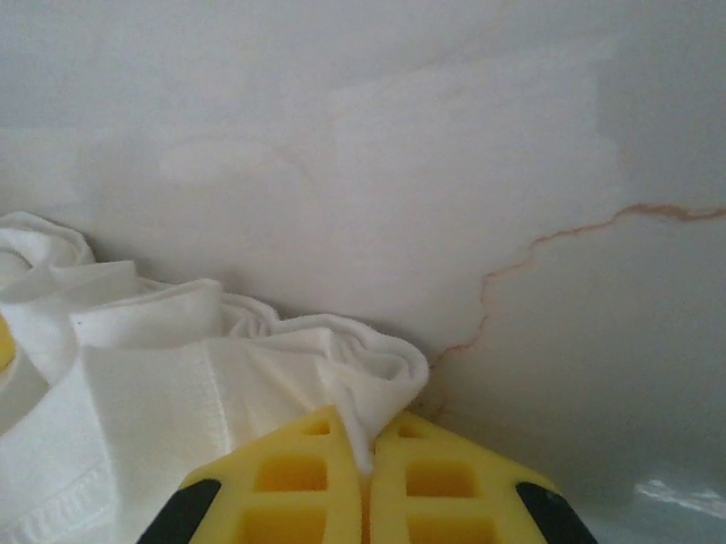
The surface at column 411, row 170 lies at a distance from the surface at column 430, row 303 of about 24 millimeters.
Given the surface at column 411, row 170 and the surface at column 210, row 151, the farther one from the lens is the surface at column 210, row 151.
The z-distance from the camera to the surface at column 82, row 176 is 137 millimeters.
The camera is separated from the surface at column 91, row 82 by 121 millimeters.
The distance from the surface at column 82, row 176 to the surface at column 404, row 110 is 113 millimeters.
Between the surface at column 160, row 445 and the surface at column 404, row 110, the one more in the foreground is the surface at column 404, row 110.
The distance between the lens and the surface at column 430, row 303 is 83 millimeters.
